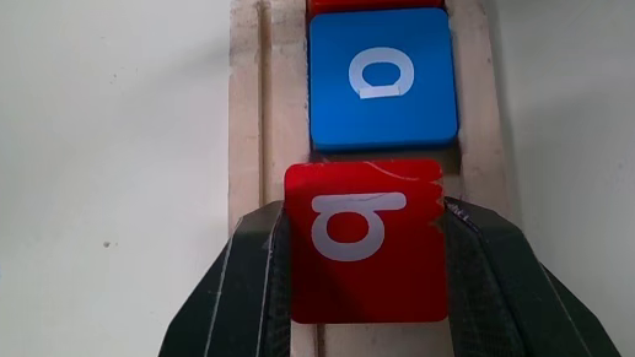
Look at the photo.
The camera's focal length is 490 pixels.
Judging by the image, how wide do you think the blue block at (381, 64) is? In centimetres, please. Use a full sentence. The width across the blue block at (381, 64) works out to 3.4 cm.
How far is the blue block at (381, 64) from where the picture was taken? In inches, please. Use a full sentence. The camera sees the blue block at (381, 64) at a depth of 4.5 in.
